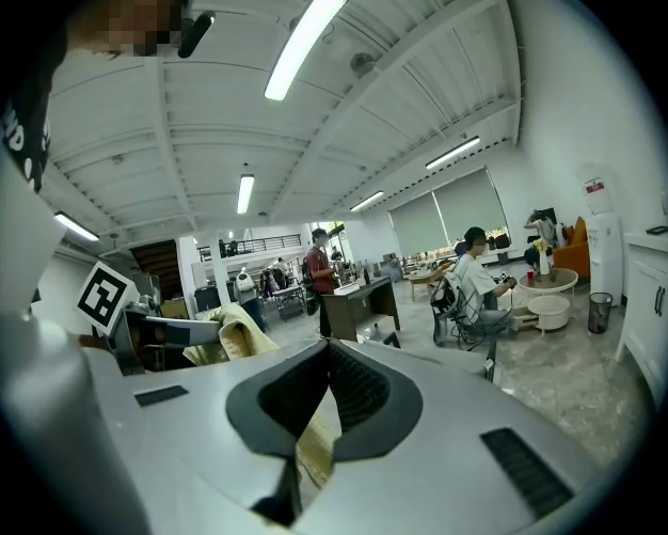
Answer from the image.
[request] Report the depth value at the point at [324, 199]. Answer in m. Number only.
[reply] 4.095
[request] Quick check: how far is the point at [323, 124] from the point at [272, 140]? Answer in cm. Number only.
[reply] 72.1
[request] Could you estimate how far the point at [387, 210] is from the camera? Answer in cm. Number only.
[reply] 458.4
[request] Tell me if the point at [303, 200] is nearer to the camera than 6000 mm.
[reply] Yes
